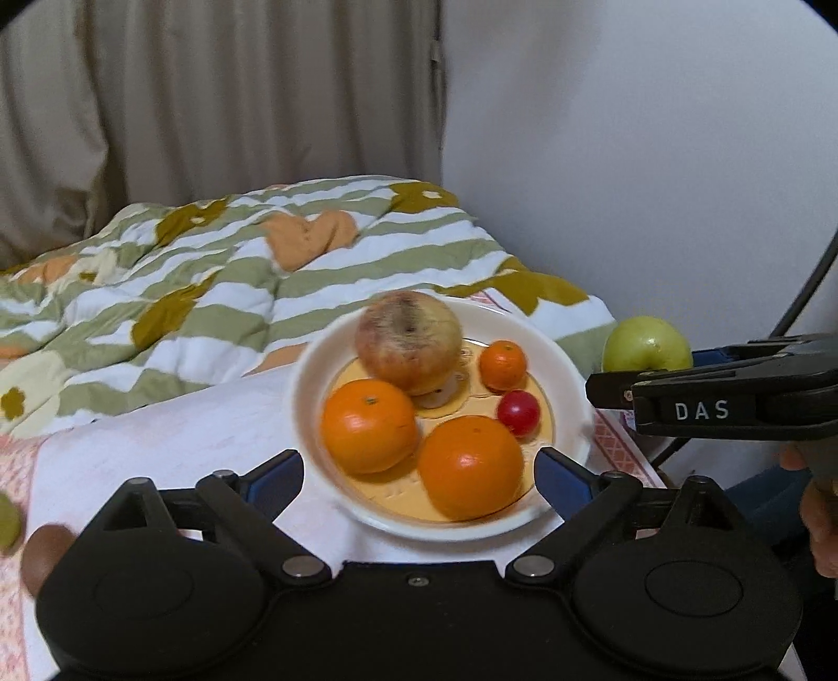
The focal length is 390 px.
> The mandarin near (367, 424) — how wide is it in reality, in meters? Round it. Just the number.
0.05
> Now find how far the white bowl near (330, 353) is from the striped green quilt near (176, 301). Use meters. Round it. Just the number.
0.51
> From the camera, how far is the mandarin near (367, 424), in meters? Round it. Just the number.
0.21
